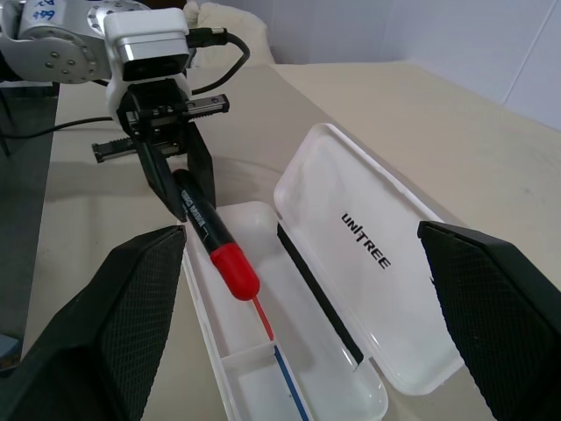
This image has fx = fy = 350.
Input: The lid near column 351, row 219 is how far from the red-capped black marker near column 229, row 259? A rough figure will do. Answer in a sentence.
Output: Measured in 3D, the distance from the red-capped black marker near column 229, row 259 to the lid near column 351, row 219 is 4 inches.
